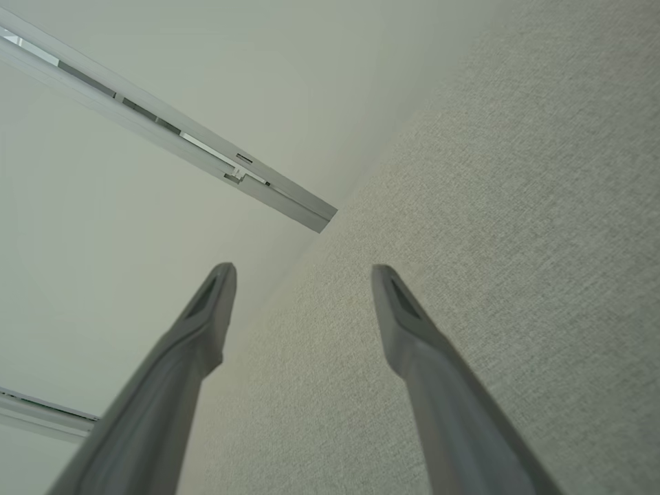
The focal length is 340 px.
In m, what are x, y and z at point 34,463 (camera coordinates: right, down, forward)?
(-1.021, 0.757, 1.036)

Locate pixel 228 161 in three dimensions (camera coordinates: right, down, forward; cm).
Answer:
(-21.4, -18.2, 69.9)

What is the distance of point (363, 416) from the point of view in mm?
239

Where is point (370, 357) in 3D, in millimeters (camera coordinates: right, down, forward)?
(30, 82, 259)

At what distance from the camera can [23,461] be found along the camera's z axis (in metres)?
1.024

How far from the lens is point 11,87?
56.1cm

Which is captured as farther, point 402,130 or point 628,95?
point 402,130

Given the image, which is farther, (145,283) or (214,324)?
(145,283)

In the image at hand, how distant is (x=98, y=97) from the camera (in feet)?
1.961

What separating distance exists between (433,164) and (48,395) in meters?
1.302

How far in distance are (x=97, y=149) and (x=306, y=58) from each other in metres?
0.459

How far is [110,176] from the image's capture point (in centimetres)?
67.4

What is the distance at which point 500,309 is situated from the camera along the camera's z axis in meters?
0.195

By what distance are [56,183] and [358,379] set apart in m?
0.769

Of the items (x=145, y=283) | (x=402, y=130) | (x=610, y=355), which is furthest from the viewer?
(x=145, y=283)

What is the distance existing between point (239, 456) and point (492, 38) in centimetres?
49.9

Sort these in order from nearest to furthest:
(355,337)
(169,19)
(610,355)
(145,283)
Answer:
1. (610,355)
2. (355,337)
3. (169,19)
4. (145,283)

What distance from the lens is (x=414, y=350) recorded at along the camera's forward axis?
0.082 m

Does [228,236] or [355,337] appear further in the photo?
[228,236]

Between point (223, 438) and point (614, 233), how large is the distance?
43.7cm

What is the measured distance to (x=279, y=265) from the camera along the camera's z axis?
2.770 ft

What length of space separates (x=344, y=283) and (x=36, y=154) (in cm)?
72.3

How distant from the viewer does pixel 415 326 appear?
0.279ft
